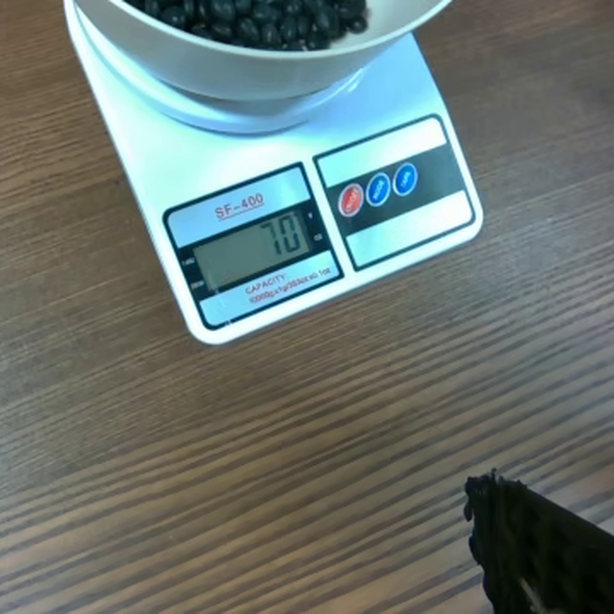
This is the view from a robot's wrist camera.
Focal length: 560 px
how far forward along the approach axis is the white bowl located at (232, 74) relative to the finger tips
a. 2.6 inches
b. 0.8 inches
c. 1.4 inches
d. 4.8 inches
d.
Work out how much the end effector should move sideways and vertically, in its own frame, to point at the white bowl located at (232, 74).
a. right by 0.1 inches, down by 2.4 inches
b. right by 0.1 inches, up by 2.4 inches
b.
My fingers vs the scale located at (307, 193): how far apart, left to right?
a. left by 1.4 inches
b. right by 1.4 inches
b.
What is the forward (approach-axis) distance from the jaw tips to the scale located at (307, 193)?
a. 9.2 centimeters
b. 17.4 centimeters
b.
